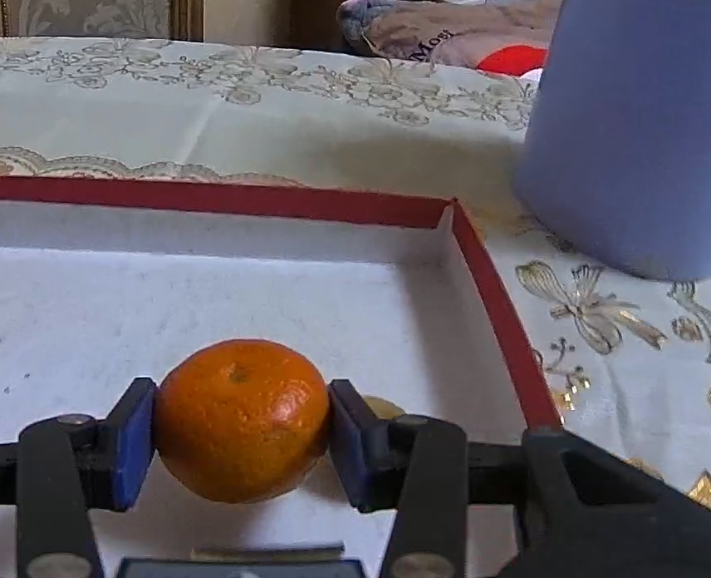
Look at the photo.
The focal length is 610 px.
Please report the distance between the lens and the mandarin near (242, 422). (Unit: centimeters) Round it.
12 centimeters

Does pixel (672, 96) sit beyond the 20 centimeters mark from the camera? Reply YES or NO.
YES

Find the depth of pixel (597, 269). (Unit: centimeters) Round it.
31 centimeters

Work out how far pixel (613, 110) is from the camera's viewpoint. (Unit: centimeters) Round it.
29 centimeters

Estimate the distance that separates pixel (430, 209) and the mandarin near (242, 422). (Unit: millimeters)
167 millimeters

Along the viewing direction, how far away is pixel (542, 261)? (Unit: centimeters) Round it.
31 centimeters

